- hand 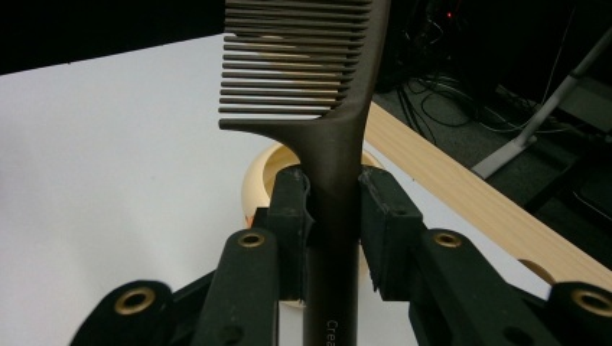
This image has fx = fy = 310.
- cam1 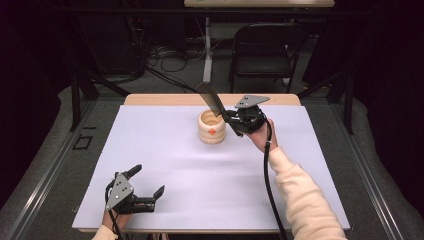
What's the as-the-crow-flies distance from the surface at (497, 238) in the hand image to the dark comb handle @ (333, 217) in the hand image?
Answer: 319mm
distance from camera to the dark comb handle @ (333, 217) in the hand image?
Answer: 84mm
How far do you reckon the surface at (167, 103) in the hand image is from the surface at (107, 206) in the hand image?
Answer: 159mm
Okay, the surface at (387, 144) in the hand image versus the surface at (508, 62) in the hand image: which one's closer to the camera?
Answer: The surface at (387, 144) in the hand image
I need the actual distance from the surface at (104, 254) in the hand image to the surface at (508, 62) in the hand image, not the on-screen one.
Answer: 1599mm
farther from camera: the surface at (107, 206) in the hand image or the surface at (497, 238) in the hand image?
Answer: The surface at (497, 238) in the hand image
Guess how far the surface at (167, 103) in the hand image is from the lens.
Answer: 386mm
